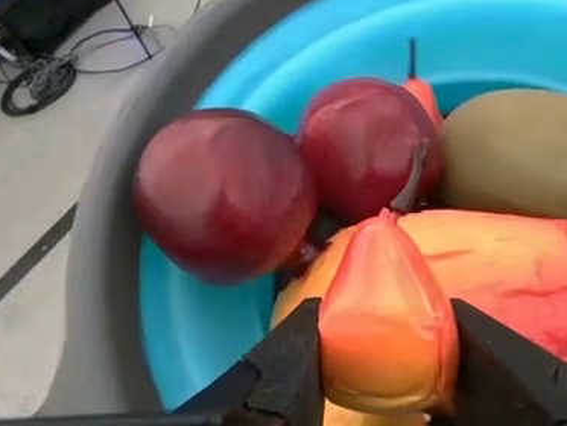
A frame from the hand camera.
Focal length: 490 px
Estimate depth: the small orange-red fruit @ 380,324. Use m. 0.087 m.
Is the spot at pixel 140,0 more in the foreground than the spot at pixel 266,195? No.
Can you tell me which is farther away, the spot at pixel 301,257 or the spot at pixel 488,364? The spot at pixel 301,257.
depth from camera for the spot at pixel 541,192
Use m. 0.128 m.
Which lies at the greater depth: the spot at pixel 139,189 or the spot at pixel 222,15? The spot at pixel 222,15.
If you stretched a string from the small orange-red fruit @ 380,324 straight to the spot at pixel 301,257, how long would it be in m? 0.052 m.
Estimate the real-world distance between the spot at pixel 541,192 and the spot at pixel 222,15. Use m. 0.108 m.
